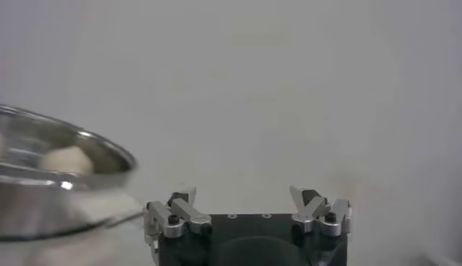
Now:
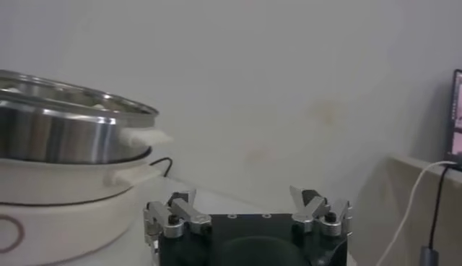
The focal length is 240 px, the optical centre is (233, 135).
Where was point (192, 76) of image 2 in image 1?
[194, 122]
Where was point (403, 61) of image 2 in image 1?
[442, 134]
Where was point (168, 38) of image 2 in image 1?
[175, 80]
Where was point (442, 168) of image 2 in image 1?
out of view
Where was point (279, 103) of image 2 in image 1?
[288, 164]
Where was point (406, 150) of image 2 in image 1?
[447, 246]
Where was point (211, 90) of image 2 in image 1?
[213, 141]
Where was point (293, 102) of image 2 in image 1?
[305, 165]
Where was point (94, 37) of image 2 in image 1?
[102, 72]
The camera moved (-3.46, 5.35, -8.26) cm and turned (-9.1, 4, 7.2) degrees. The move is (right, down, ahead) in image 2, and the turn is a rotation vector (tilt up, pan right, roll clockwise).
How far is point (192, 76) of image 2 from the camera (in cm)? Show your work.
Match in image 1: (194, 122)
Lens distortion: small
Corrected for the turn = (194, 122) rotated by (9.1, -4, -7.2) degrees = (172, 89)
Disparity in x = 172 − 192 = -20 px
Pixels from centre = 172 − 233 = -61 px
Depth = (focal length × move right − pixels from centre × move ahead) ÷ disparity = (240 × (-3.46) − (-61) × (-8.26)) ÷ (-20) = (-830.4 − 503.86) ÷ (-20) = -1334.26 ÷ (-20) = 66.7 cm
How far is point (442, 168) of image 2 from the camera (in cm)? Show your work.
Match in image 1: out of view, so can't triangulate
Estimated depth ≈ 49.1 cm
